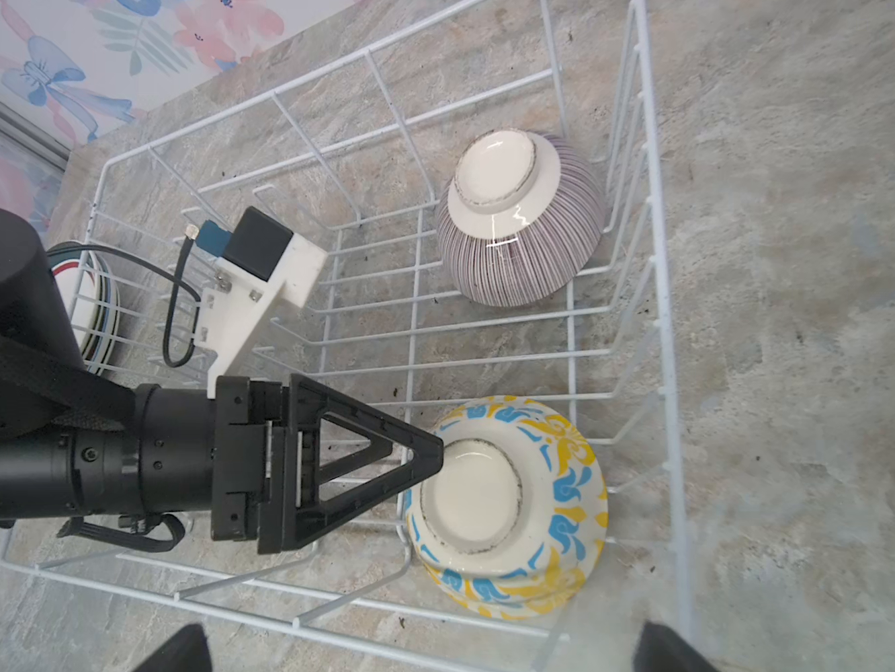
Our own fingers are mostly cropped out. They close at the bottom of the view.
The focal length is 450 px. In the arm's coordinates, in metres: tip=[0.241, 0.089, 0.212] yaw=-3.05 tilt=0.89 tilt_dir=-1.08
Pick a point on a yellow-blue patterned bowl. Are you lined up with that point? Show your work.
Yellow-blue patterned bowl: pixel (559, 535)
Where the gripper would land if it went straight down: (549, 597)
Gap right in the image ≈ 0.010 m
Gap up in the image ≈ 0.026 m
Image right, in the arm's axes = (cos(yaw), sin(yaw)) = (cos(-3.05), sin(-3.05)) = (-0.996, -0.091)
Image up, in the arm's axes = (-sin(yaw), cos(yaw)) = (0.091, -0.996)
Move = gap right · image right + gap up · image up = 0.010 · (-0.996, -0.091) + 0.026 · (0.091, -0.996) = (-0.008, -0.027) m
Target = tip + move = (0.241, 0.089) + (-0.008, -0.027) = (0.233, 0.062) m
Distance to move = √((-0.008)² + (-0.027)²) = 0.028 m
Lined up (within 0.02 m)? 0.028 ≥ 0.02, so no
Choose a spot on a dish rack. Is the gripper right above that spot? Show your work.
Dish rack: pixel (388, 336)
Where the gripper would land if it went straight down: (549, 597)
Gap right in the image ≈ -0.120 m
Gap up in the image ≈ 0.178 m
Image right, in the arm's axes = (cos(yaw), sin(yaw)) = (cos(-3.05), sin(-3.05)) = (-0.996, -0.091)
Image up, in the arm's axes = (-sin(yaw), cos(yaw)) = (0.091, -0.996)
Move = gap right · image right + gap up · image up = -0.120 · (-0.996, -0.091) + 0.178 · (0.091, -0.996) = (0.136, -0.166) m
Target = tip + move = (0.241, 0.089) + (0.136, -0.166) = (0.377, -0.077) m
Distance to move = √(0.136² + (-0.166)²) = 0.215 m
Lined up (within 0.02 m)? 0.215 ≥ 0.02, so no
